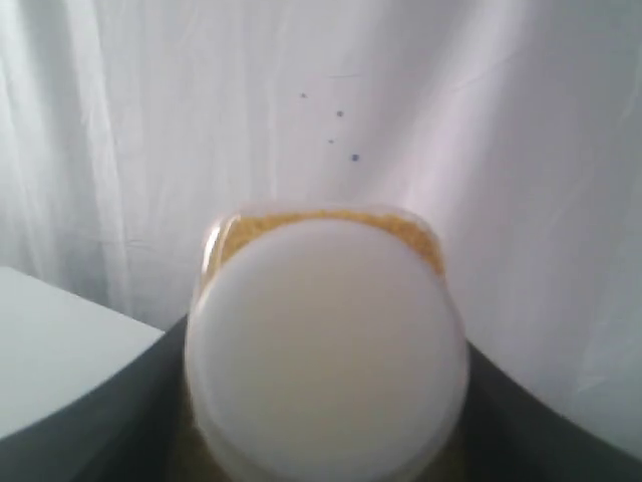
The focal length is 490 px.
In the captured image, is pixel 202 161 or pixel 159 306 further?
pixel 159 306

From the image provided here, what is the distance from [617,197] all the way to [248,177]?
1.536 ft

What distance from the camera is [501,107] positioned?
1.800ft

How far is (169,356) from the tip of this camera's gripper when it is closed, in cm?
3.9

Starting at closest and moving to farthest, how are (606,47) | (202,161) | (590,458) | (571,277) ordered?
(590,458) → (606,47) → (571,277) → (202,161)

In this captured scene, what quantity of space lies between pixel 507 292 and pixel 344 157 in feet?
0.89

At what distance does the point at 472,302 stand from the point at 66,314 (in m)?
0.71

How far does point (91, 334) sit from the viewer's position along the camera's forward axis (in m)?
0.85

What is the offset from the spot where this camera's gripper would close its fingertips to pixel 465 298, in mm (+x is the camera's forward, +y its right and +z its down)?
(540, 193, 72)

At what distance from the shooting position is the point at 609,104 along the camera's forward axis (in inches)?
19.91

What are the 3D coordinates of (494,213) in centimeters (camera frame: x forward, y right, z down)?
(60.2, 21.1, -0.7)

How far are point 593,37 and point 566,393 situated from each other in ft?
1.45

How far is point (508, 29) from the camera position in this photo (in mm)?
511

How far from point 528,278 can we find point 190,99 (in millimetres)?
513

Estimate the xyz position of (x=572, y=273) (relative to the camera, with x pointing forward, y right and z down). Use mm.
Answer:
(592, 300, 65)

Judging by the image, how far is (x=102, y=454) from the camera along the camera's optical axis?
0.07 metres

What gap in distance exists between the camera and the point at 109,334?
2.805ft

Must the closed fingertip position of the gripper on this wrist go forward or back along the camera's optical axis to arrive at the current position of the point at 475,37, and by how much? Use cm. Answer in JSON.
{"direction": "forward", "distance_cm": 39.5}

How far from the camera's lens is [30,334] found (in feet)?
2.79

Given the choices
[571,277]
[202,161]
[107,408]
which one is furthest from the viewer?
[202,161]

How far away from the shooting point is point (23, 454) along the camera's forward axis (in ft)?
0.22

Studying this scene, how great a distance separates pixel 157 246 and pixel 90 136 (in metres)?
0.21

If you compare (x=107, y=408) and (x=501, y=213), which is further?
(x=501, y=213)

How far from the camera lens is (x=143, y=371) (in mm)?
92

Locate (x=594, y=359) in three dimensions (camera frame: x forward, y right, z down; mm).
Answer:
(622, 342, 175)

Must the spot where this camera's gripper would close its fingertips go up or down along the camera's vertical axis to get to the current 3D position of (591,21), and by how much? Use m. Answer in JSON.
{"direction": "up", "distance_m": 0.223}

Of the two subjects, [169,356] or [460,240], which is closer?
[169,356]
